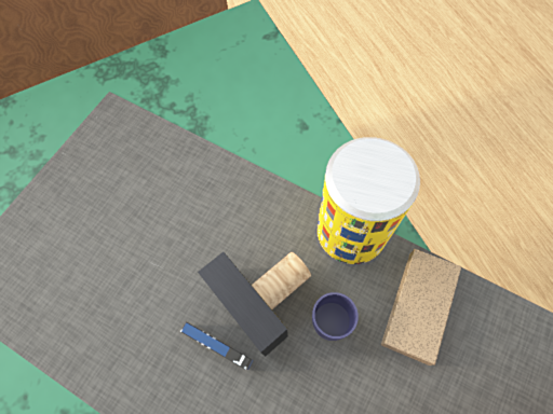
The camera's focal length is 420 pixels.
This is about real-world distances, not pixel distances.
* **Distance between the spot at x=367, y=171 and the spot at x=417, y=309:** 0.141 metres
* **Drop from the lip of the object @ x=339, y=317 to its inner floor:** 0.033 metres
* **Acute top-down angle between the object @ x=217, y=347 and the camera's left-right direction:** 28°
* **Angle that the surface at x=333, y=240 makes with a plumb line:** 0°
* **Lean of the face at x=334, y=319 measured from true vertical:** 90°
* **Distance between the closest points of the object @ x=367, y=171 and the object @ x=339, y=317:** 0.035 metres
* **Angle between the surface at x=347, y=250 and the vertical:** 0°
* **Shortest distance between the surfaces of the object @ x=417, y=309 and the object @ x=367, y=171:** 0.024 metres
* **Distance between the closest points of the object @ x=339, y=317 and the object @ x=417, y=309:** 0.028 metres
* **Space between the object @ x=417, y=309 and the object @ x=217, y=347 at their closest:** 0.111 metres
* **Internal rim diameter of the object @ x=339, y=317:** 0.034 metres
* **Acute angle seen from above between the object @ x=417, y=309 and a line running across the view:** 67°
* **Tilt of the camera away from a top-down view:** 23°
